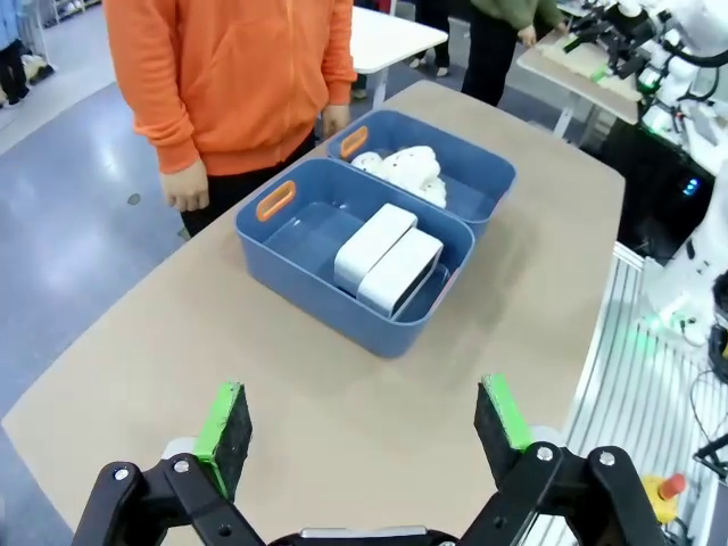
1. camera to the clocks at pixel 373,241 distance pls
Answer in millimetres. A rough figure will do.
521
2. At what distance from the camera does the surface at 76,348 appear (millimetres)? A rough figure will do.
463
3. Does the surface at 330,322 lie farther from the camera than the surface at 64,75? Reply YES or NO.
NO
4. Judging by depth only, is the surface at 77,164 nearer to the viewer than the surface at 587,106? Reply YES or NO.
YES
